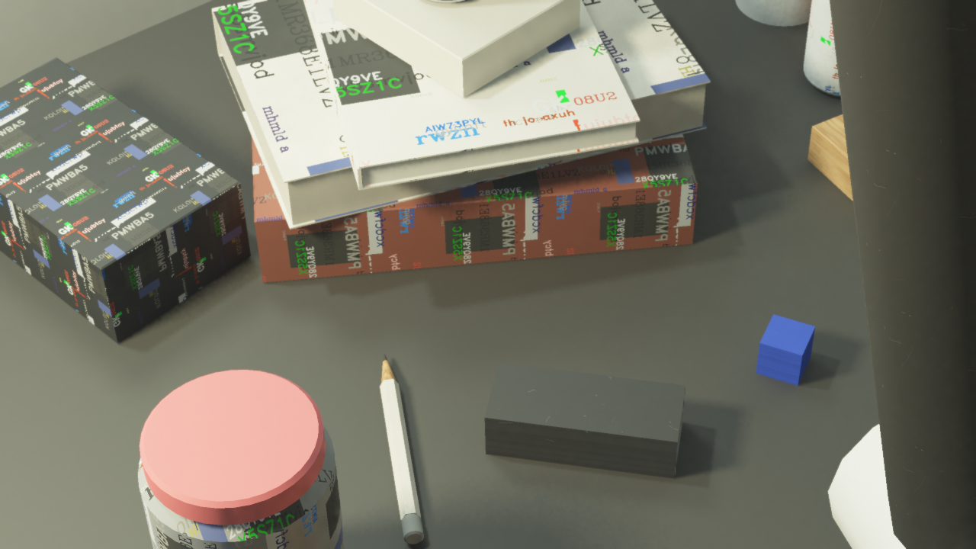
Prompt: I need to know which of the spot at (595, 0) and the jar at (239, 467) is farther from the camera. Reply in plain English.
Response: The spot at (595, 0) lies farther out.

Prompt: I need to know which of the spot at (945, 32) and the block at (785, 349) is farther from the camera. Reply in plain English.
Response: The block at (785, 349) lies farther out.

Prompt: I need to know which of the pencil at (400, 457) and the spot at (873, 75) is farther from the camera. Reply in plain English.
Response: The pencil at (400, 457) lies farther out.

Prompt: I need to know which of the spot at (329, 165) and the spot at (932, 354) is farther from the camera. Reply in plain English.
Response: The spot at (329, 165) lies farther out.

